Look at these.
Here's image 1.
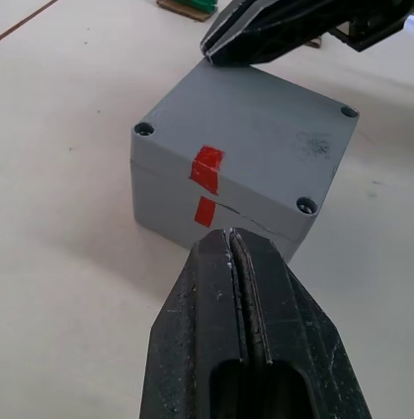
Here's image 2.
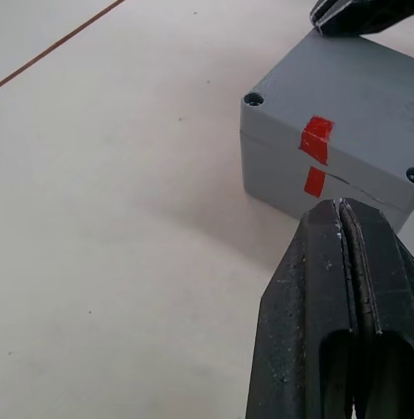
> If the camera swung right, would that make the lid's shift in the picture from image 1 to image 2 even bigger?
no
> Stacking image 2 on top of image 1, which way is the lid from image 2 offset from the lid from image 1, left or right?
right
